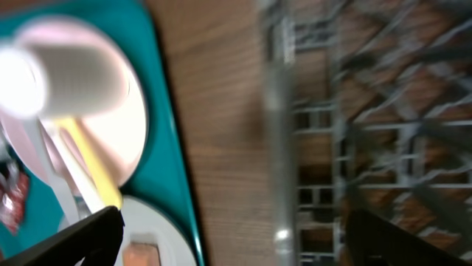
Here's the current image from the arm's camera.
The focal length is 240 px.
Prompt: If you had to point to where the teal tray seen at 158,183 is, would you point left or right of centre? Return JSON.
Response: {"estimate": "left"}

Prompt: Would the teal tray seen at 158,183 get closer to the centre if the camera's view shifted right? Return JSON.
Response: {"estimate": "no"}

